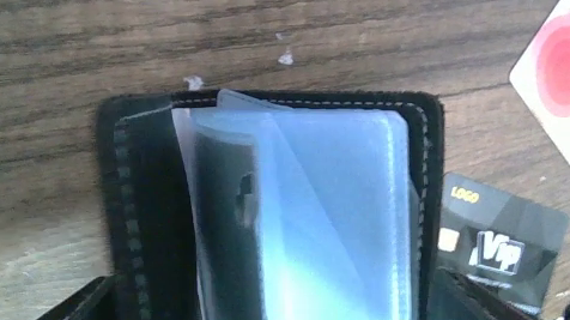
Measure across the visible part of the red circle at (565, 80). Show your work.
True span ≈ 4.7 cm
Edges: (565, 16), (565, 116)
Apparent span = 116 − 16 = 100 px
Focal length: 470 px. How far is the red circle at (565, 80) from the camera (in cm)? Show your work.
Depth = focal length × true span ÷ apparent span = 470 × 4.7 ÷ 100 = 22.1 cm
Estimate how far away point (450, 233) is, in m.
0.198
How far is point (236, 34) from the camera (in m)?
0.152
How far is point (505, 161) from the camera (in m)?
0.208
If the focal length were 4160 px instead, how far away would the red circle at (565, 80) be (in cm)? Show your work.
Depth = focal length × true span ÷ apparent span = 4160 × 4.7 ÷ 100 = 195.5 cm
